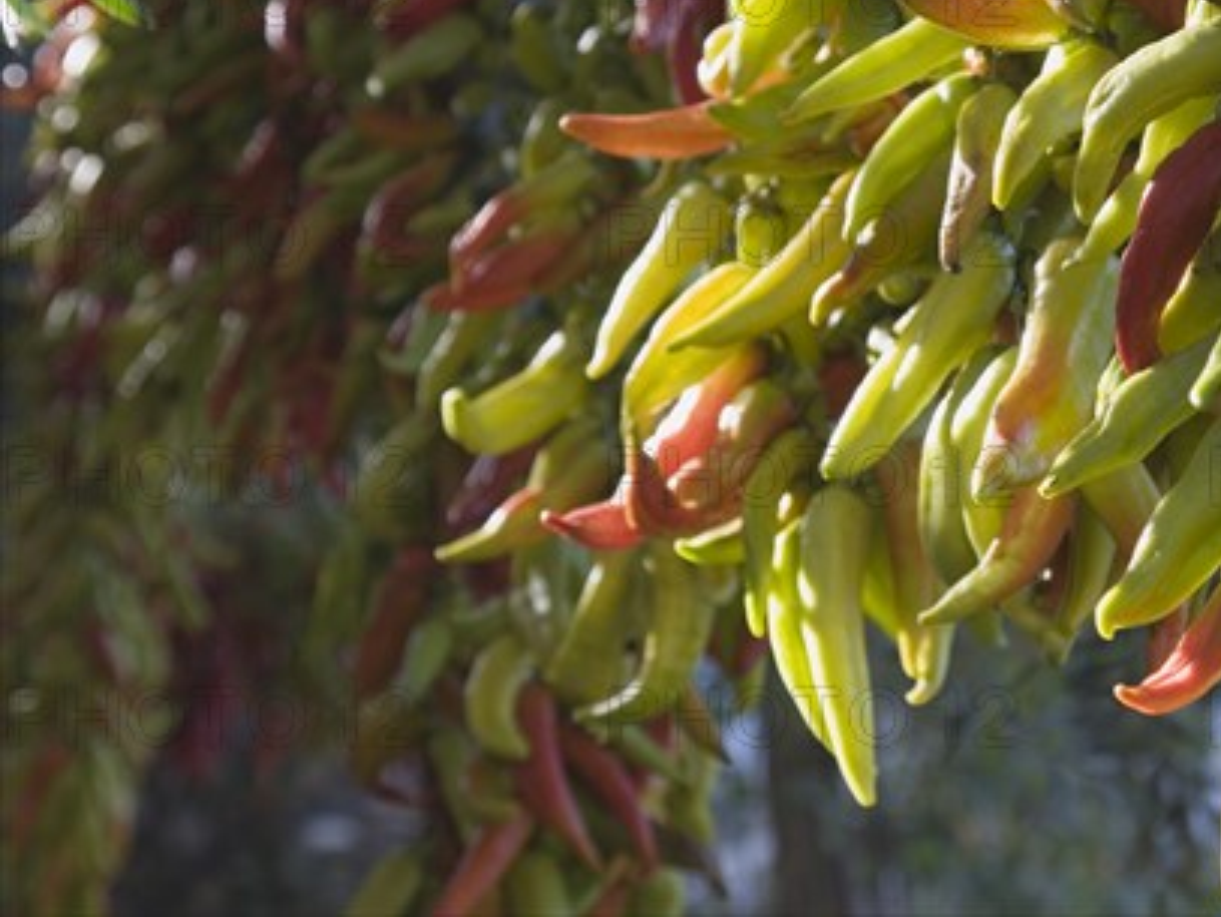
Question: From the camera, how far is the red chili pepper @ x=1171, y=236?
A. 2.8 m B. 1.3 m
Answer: B

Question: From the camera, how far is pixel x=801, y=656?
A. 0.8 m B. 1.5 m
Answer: B

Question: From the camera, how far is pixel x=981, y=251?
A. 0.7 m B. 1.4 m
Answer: B

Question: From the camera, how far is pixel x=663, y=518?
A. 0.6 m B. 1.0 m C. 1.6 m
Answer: C

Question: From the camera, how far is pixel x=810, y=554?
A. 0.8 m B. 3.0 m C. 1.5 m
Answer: C

